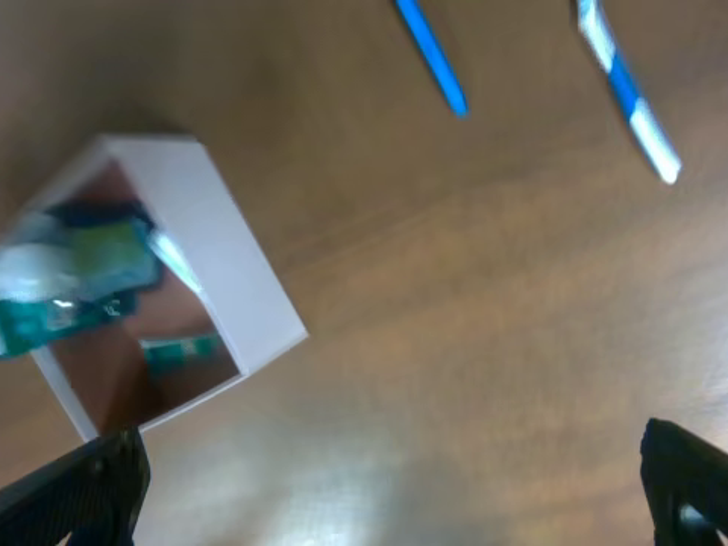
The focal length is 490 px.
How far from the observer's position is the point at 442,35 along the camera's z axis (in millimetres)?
337

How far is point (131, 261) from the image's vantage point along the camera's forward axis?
0.425 m

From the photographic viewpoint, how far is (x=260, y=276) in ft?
1.334

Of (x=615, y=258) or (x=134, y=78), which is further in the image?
(x=134, y=78)

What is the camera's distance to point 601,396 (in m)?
0.351

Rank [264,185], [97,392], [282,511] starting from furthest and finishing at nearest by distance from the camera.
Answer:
[282,511] > [97,392] > [264,185]

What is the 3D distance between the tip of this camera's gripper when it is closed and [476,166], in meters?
0.287

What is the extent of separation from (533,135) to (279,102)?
19.7 cm

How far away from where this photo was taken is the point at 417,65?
0.348 m

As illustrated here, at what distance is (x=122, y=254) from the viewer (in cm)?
41.7

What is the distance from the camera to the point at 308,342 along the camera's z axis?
433 mm

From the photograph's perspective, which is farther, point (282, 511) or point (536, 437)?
point (282, 511)

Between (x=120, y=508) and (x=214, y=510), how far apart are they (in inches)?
19.54

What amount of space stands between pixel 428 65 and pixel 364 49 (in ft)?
0.166

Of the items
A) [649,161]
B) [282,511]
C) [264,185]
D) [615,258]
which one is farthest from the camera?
[282,511]

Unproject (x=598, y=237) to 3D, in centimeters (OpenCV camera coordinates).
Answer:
(16.0, -2.4, 32.9)

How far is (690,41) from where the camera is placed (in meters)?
0.286

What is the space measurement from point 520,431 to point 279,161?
289mm

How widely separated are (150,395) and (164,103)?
27.7 centimetres

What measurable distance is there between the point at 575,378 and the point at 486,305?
3.28 inches

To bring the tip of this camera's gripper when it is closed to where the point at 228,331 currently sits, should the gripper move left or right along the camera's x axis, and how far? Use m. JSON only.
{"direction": "left", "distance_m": 0.098}

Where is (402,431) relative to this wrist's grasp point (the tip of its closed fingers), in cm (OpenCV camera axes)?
(3.0, 10.0, 32.3)

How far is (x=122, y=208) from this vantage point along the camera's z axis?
438 millimetres

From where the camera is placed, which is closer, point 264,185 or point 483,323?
point 483,323

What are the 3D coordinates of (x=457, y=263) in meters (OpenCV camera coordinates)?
(0.071, -0.007, 0.369)

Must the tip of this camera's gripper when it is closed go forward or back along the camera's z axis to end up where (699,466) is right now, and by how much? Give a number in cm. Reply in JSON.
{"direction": "back", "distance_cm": 2.0}

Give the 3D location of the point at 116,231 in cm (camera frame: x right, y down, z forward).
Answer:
(-20.5, -3.5, 41.3)
